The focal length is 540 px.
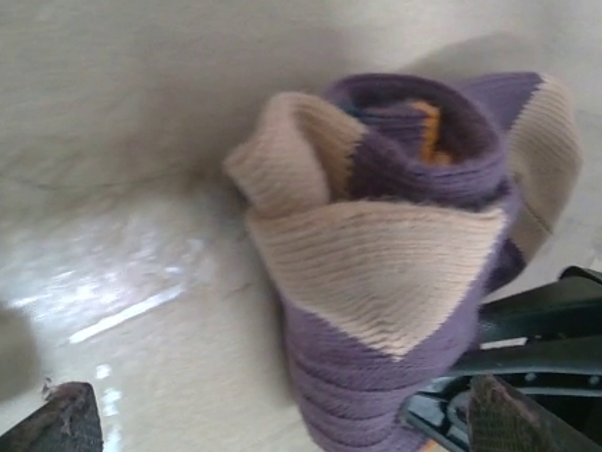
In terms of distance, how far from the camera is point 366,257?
0.109 meters

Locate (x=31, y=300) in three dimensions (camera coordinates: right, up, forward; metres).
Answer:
(-0.049, -0.013, 0.095)

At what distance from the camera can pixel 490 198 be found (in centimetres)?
11.4

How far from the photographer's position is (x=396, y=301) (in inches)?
4.54

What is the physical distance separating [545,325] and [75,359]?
0.134 m

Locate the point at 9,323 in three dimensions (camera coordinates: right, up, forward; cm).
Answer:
(-5.2, -1.7, 9.3)

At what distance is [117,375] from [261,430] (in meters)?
0.058

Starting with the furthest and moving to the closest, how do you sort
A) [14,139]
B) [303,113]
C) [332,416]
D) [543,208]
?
1. [543,208]
2. [332,416]
3. [303,113]
4. [14,139]

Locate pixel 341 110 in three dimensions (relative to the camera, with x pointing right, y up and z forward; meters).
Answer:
(0.009, 0.025, 0.119)

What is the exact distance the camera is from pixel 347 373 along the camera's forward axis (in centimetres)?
12.8

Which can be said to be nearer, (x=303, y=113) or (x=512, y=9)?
(x=303, y=113)

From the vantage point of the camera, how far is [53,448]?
0.076 m

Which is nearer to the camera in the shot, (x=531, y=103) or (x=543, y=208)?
(x=531, y=103)

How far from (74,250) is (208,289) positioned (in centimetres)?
3.5

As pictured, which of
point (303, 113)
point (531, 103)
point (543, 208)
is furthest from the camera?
point (543, 208)

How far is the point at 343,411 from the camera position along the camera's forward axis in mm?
137

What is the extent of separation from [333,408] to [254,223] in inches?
2.19

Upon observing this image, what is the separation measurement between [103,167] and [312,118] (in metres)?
0.042

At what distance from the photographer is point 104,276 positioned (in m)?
0.105

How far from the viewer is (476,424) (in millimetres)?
91

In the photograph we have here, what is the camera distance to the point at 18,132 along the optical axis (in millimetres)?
85

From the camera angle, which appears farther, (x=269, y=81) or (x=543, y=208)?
(x=543, y=208)

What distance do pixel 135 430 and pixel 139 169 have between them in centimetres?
6.1
